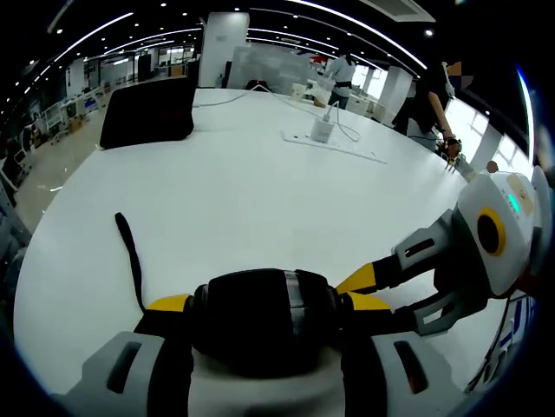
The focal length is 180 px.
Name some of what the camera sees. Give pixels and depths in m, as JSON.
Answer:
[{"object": "black tape measure", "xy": [264, 317], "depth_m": 0.066}]

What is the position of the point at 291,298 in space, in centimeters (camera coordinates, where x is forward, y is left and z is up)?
(7.2, -0.8, -3.7)

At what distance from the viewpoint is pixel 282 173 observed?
29.4 cm

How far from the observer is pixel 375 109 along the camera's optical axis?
14.567ft

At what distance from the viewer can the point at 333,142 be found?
440 millimetres

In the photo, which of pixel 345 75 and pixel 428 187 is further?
pixel 345 75

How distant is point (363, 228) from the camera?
0.24 meters

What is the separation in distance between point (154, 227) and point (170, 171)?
111 millimetres

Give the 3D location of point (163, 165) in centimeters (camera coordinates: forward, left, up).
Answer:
(26.1, 18.3, 7.7)

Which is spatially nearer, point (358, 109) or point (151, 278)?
point (151, 278)

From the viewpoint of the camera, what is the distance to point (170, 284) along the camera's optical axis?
14.3 centimetres

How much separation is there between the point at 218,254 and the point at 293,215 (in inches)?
4.14

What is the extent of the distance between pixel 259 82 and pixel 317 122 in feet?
2.40

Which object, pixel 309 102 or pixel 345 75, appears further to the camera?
pixel 345 75

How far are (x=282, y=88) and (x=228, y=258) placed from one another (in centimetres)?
107.5

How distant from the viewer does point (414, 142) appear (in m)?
0.96

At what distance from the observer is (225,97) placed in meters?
0.63

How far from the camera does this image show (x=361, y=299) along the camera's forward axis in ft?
0.28
